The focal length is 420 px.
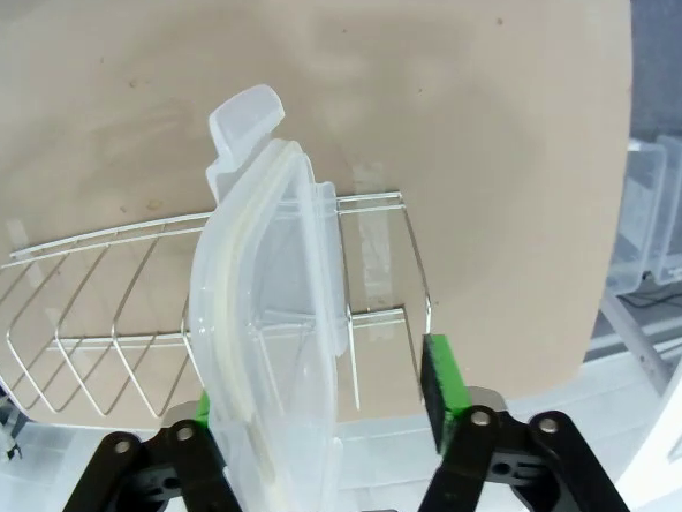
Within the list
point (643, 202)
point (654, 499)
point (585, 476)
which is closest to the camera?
point (585, 476)

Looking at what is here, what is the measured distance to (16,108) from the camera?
219 mm

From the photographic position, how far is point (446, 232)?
259 mm

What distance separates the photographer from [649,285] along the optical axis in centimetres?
129.4

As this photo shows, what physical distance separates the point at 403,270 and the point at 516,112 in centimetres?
12.3

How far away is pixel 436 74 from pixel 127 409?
0.38 meters

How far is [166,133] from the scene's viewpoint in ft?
0.76

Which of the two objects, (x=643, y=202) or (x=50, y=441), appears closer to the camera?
(x=643, y=202)

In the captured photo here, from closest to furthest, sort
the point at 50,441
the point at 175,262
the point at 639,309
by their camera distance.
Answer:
1. the point at 175,262
2. the point at 639,309
3. the point at 50,441

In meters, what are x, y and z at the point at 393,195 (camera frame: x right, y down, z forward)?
(0.031, -0.036, 0.248)

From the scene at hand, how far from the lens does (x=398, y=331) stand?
29.4cm

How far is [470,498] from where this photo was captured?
72 mm

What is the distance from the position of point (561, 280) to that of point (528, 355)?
7.0 centimetres

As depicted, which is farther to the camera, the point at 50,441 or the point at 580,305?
the point at 50,441

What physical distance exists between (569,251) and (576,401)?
1523 mm

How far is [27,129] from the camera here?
8.93 inches

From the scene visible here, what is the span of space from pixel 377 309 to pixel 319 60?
166 millimetres

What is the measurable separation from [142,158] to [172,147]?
0.02m

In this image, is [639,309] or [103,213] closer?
[103,213]

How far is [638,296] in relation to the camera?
135.2 centimetres

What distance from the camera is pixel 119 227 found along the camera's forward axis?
261mm

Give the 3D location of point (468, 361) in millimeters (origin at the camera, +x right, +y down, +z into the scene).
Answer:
(98, 81, 306)

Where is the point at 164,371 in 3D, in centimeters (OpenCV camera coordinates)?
(-14.8, 9.6, 32.0)
